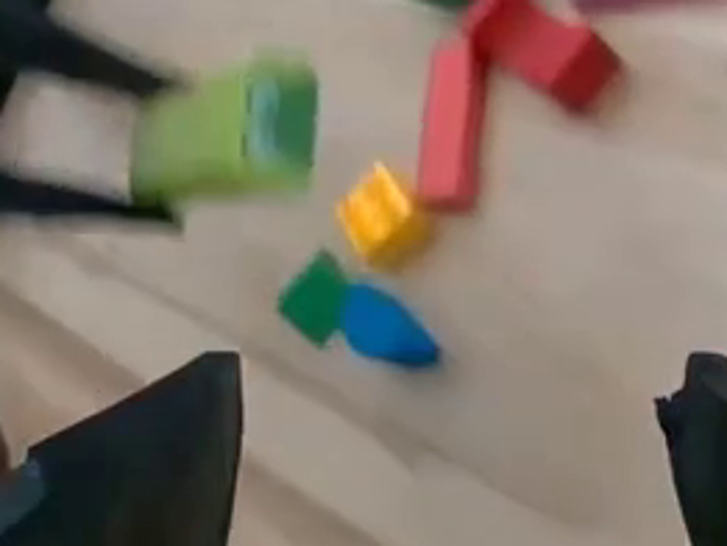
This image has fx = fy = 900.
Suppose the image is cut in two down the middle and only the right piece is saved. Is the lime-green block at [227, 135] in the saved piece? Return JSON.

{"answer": "no"}

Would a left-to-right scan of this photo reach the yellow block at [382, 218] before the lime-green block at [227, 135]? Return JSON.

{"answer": "no"}

